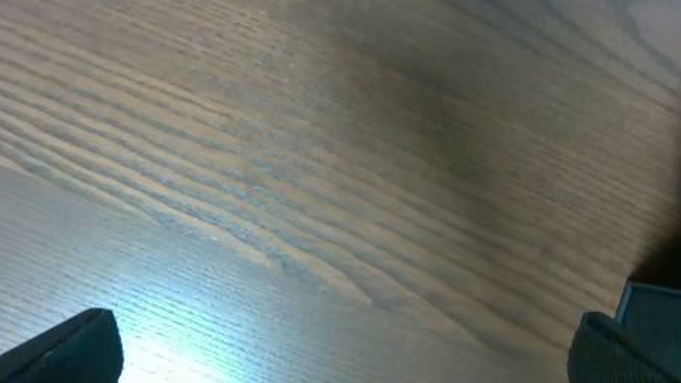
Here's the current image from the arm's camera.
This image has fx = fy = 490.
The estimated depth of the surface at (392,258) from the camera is 30.7 cm.
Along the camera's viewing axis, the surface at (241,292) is 29.6 cm out.
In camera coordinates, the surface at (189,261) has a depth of 29.4 cm.
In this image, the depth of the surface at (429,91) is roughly 31.4 cm.
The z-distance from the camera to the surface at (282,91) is 30.4 cm.
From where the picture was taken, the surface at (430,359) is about 30.7 cm away.
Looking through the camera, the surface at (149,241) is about 29.1 cm away.
